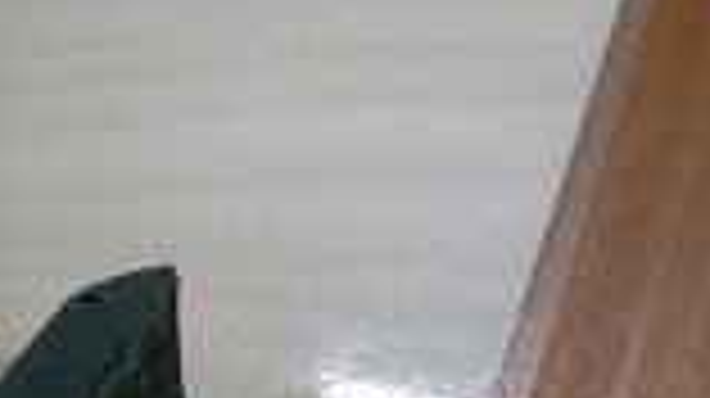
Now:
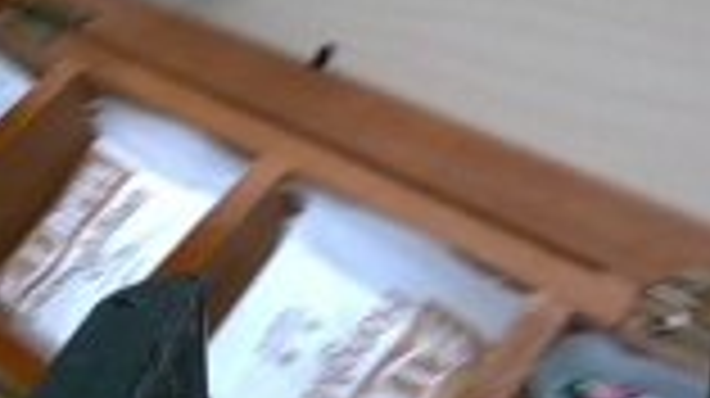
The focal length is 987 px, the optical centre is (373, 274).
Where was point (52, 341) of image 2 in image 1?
out of view
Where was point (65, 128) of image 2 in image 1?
out of view
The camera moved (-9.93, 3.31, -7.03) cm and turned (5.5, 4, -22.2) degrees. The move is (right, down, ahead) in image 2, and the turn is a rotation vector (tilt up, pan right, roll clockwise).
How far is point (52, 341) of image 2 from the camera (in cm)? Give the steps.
Same point in image 1: out of view, so can't triangulate
Depth by eye ≈ 19.6 cm
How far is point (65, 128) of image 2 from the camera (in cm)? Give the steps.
Same point in image 1: out of view, so can't triangulate
Depth by eye ≈ 22.1 cm
